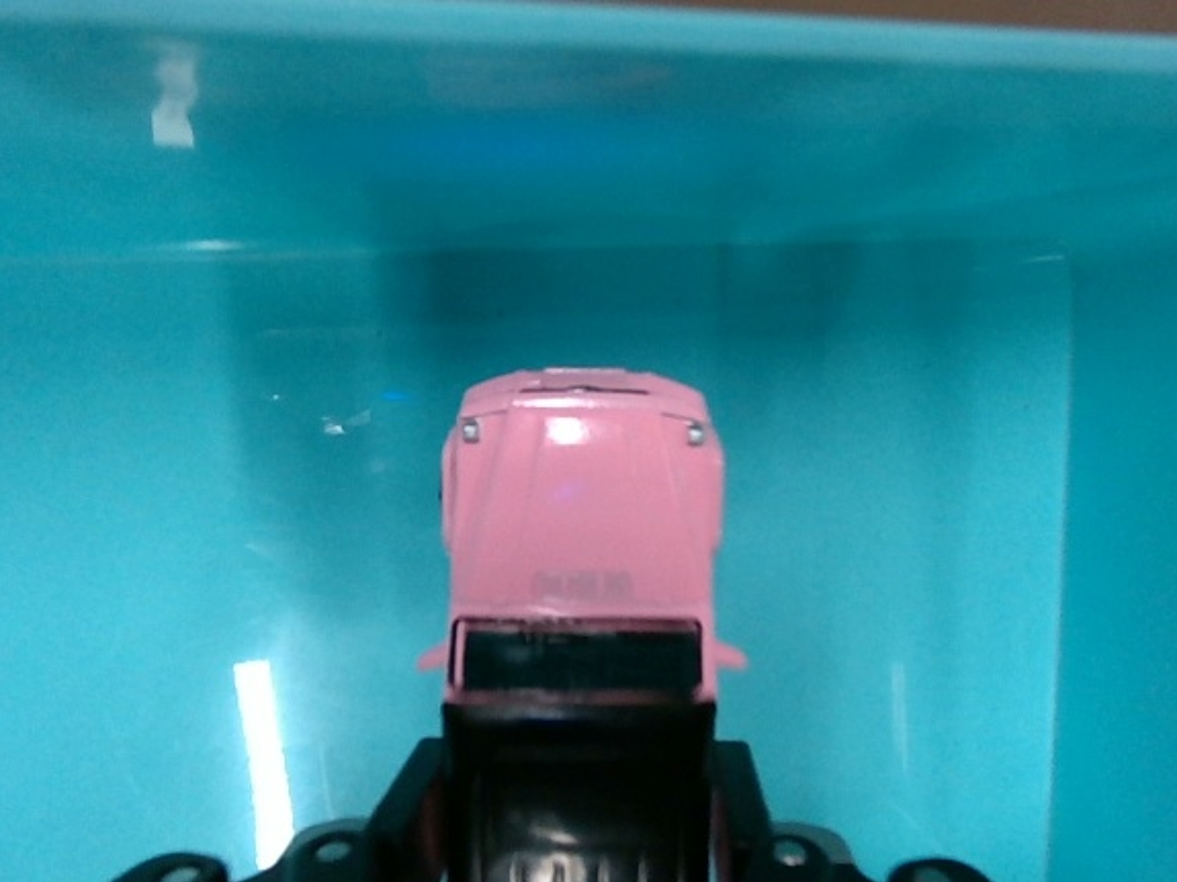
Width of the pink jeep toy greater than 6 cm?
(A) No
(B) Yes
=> A
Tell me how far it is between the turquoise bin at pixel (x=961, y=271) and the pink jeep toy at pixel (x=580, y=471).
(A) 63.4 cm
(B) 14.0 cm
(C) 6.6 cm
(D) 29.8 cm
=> B
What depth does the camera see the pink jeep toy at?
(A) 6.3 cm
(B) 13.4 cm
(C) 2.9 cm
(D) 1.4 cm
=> B
